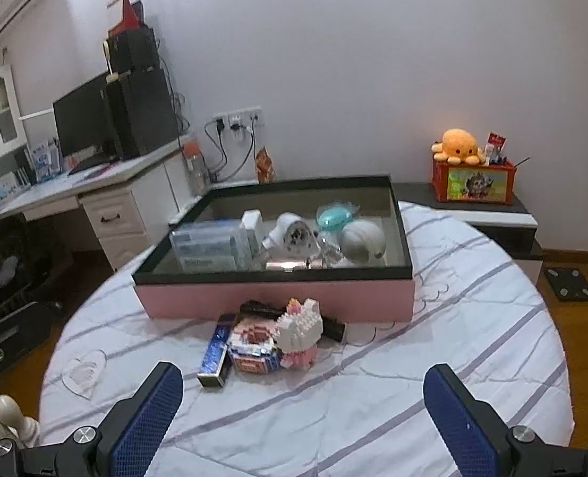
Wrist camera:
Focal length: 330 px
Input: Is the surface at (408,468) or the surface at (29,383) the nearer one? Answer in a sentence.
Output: The surface at (408,468) sits closer.
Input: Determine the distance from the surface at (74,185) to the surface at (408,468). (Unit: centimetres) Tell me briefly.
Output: Around 148.7 centimeters.
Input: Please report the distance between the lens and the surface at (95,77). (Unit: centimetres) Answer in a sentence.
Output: That's 128.7 centimeters.
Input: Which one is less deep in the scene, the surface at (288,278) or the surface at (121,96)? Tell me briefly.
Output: Going with the surface at (288,278).
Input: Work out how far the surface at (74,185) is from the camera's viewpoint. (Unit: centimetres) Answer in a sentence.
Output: It's roughly 117.4 centimeters from the lens.
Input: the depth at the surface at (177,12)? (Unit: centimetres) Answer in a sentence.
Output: That's 121.9 centimeters.
